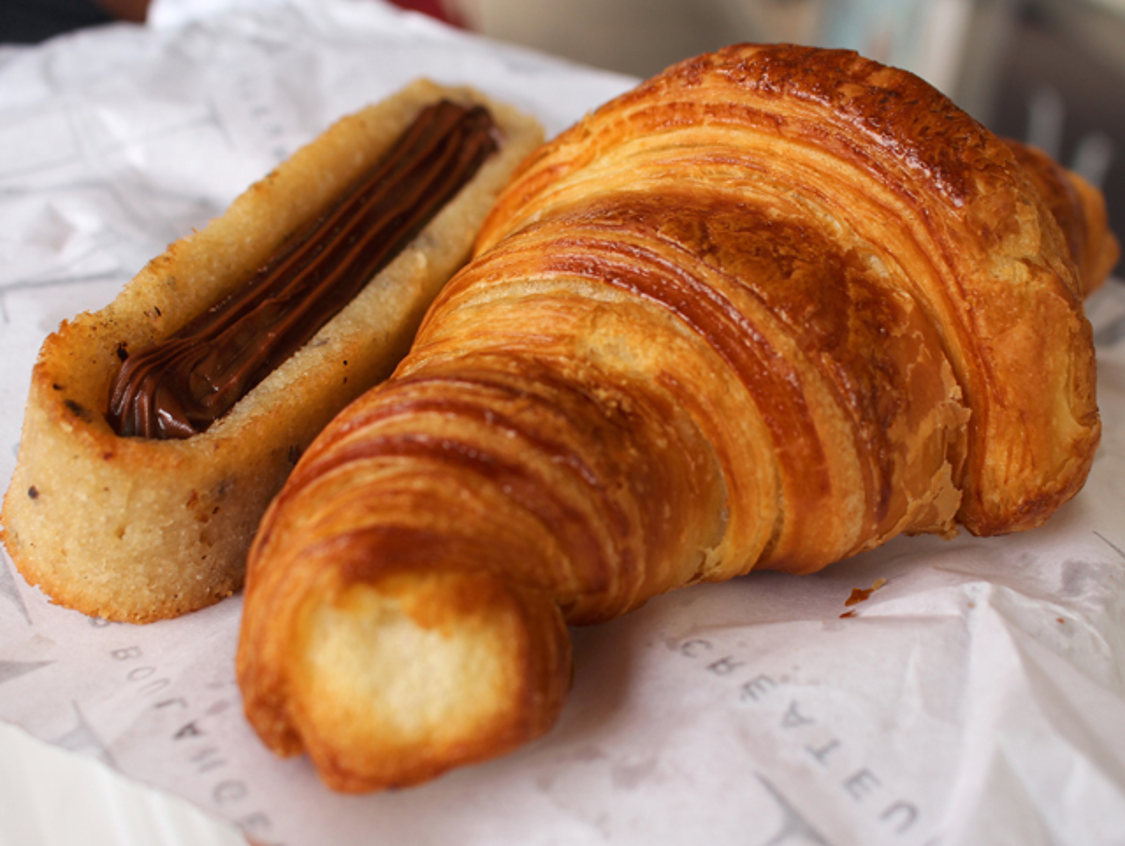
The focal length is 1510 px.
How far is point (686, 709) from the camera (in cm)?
18.1
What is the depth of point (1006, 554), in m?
0.207
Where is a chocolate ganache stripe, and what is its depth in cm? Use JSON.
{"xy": [301, 280], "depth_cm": 22.8}
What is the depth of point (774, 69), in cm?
20.4
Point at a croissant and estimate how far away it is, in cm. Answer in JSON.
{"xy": [674, 398], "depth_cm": 18.8}
